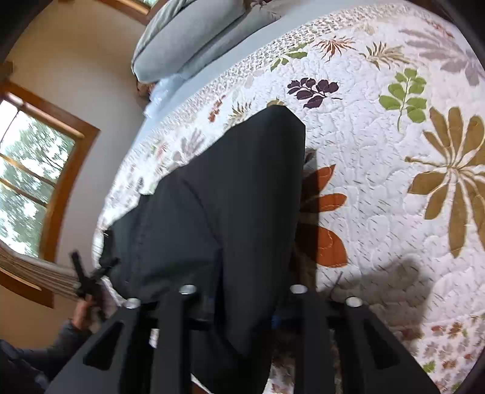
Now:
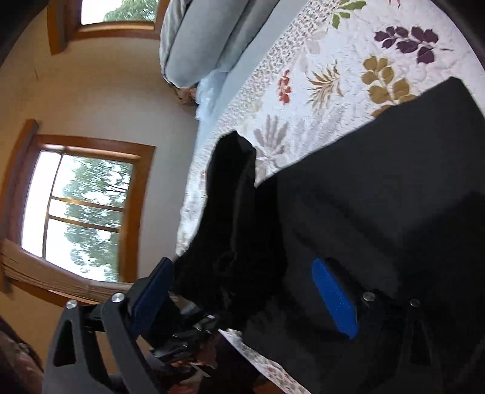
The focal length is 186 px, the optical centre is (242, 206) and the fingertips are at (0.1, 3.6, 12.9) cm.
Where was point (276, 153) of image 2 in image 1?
[188, 159]
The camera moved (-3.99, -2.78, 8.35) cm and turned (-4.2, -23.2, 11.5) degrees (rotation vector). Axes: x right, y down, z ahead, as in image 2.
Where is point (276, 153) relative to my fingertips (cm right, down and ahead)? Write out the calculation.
Same point in image 1: (188, 159)
Lens distortion: too large to triangulate
Depth by eye ≈ 33.5 cm
Right of the camera ≈ 6.3 cm
Down from the camera ≈ -9.9 cm
From the fingertips = (right, down, depth) - fingertips = (6.3, -9.9, 33.5) - (0.1, 3.6, 12.9) = (6.2, -13.5, 20.6) cm
If I closed now, would that point be between the fingertips? no
